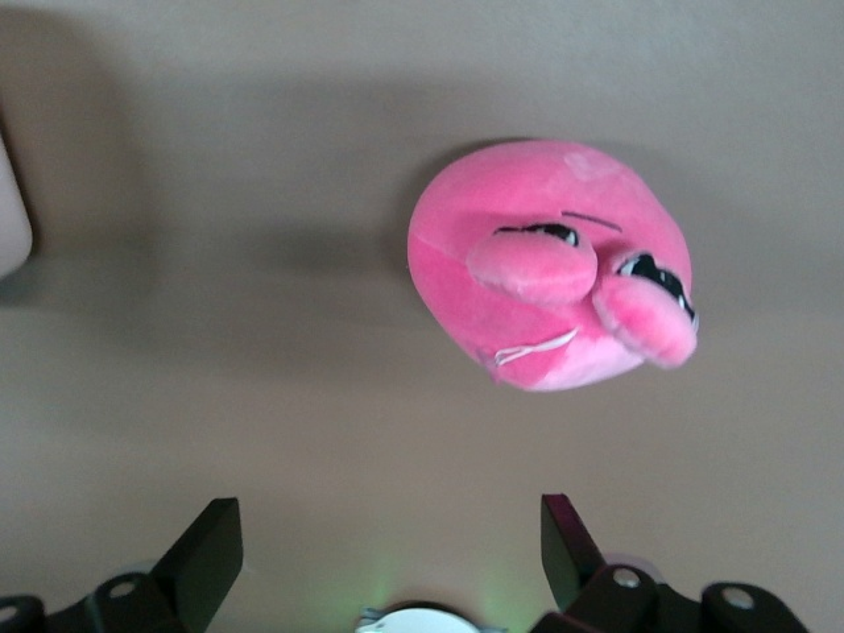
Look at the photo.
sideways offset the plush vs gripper Best guess: 0.065 m right.
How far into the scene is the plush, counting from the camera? Looks like 0.219 m.
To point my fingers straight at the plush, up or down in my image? Should be up.
